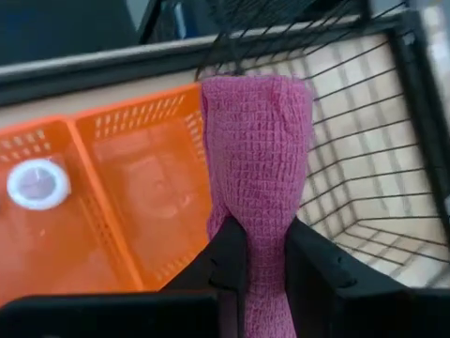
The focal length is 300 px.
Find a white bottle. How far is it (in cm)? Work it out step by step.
Pixel: (38, 187)
Opposite edges: (38, 159), (38, 209)
Apparent span = 209 - 159 = 50 px
Physical span: about 3.5 cm
Depth = focal length * physical span / apparent span = 300 * 3.5 / 50 = 21.0 cm
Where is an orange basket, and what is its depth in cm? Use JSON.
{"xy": [112, 243], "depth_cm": 23.9}
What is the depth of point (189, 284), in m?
0.060
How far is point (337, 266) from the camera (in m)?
0.067
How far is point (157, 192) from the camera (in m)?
0.286
